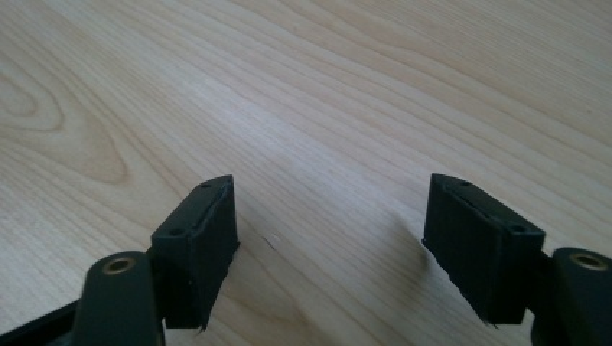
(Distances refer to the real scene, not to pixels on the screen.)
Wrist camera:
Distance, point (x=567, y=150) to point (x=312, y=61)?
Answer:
12 centimetres
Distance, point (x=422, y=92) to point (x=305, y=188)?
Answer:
7 centimetres
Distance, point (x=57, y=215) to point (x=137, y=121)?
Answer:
4 centimetres
